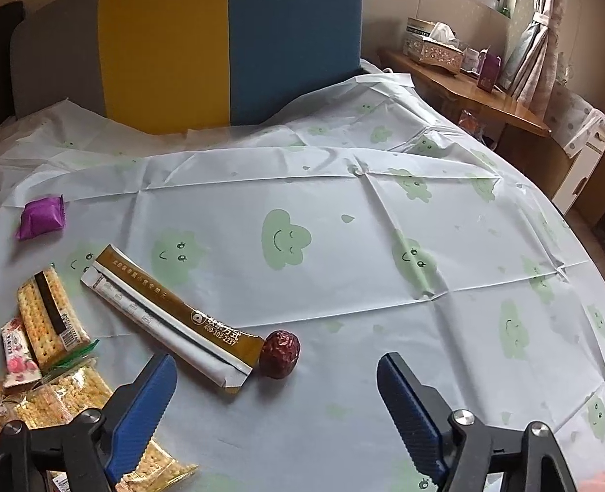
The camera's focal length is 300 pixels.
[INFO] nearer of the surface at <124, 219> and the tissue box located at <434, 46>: The surface at <124, 219>
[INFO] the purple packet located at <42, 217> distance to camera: 8.9 inches
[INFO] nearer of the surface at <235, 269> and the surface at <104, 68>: The surface at <235, 269>
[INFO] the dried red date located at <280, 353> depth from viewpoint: 7.2 inches
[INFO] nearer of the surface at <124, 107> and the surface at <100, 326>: The surface at <100, 326>
